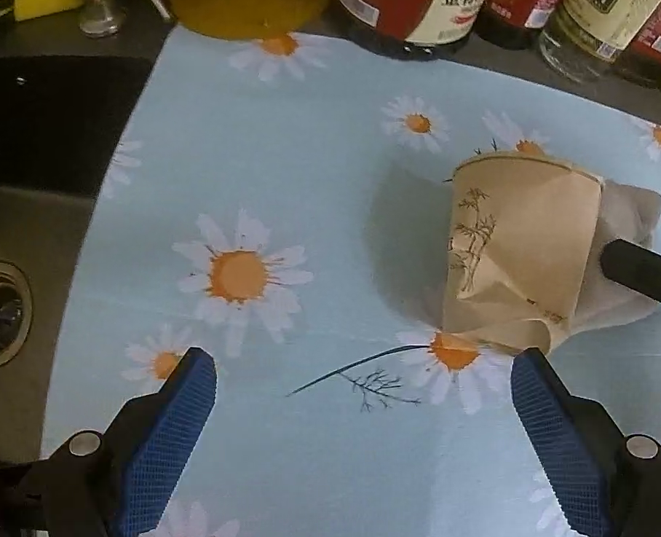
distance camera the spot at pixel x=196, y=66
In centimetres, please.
24.6 centimetres.
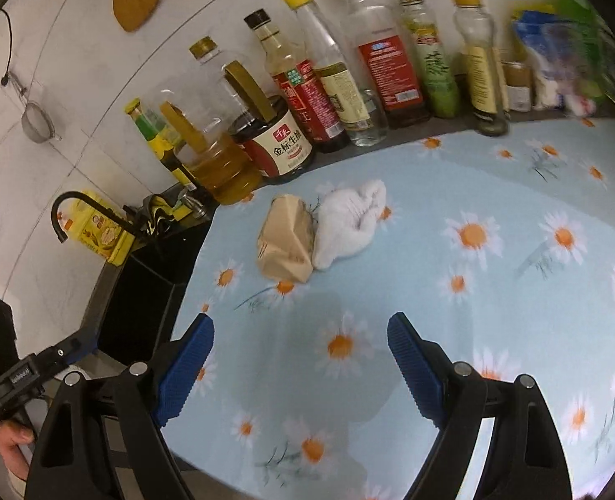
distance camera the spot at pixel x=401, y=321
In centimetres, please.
10.4 centimetres.
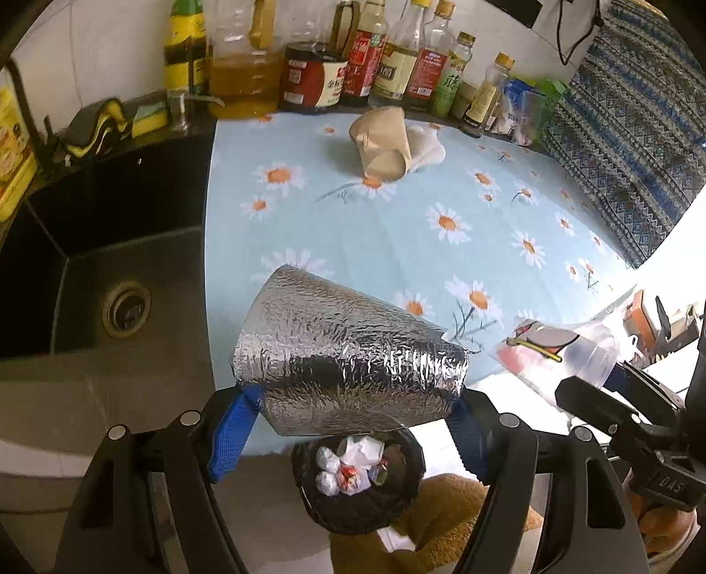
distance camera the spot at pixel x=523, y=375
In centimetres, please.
13.2 centimetres.
